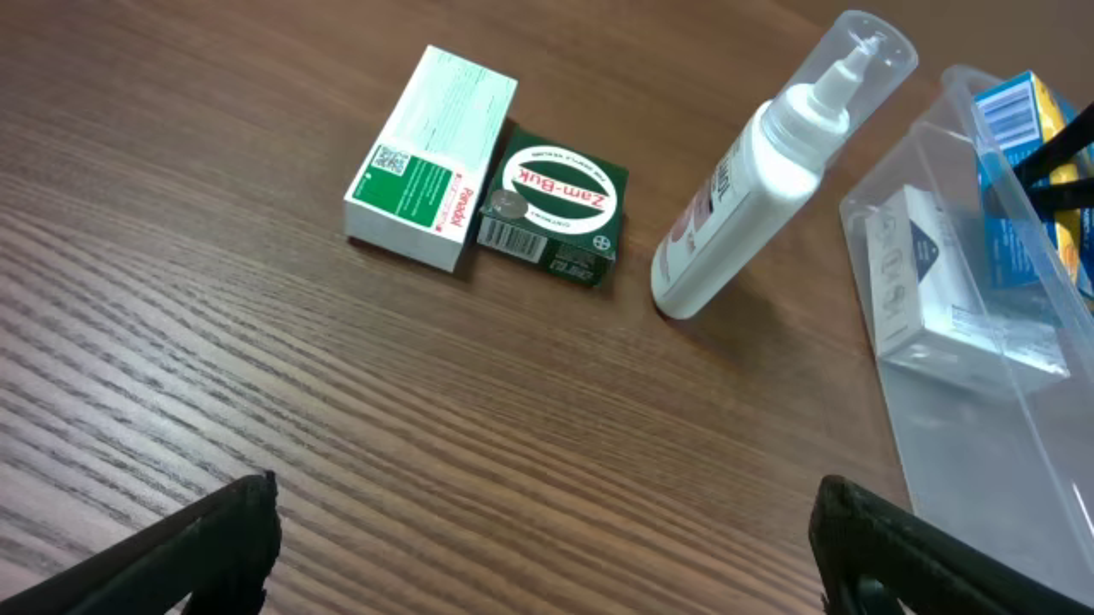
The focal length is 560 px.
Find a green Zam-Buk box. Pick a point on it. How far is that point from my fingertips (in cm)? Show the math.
Where the fingertips would meet: at (541, 504), depth ≈ 9.5 cm
Green Zam-Buk box: at (552, 210), depth ≈ 25.5 cm
Ahead = object depth − fingertip depth = 25.5 − 9.5 = 16.0 cm
Right of the fingertips ≈ 0.3 cm
Down from the fingertips ≈ -7.9 cm
Distance = √(ahead² + right² + down²) = √(16.0² + 0.3² + (-7.9)²) = 17.8 cm
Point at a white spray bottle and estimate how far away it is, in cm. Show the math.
Position in the image: (761, 187)
Edge pixels: (739, 138), (809, 195)
Span in the image = √((809 − 739)² + (195 − 138)²) = 90 px
Actual span ≈ 3.4 cm
Depth = focal length × actual span ÷ span in the image = 560 × 3.4 ÷ 90 = 21.2 cm
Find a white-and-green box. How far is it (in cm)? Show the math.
Position in the image: (416, 188)
Edge pixels: (379, 137), (487, 175)
Span in the image = √((487 − 379)² + (175 − 137)²) = 114 px
Actual span ≈ 5.0 cm
Depth = focal length × actual span ÷ span in the image = 560 × 5.0 ÷ 114 = 24.6 cm
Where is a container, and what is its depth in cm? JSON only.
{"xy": [994, 421], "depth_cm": 22.4}
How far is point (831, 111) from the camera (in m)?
0.191
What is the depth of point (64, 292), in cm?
19.7
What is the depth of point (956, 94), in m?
0.287
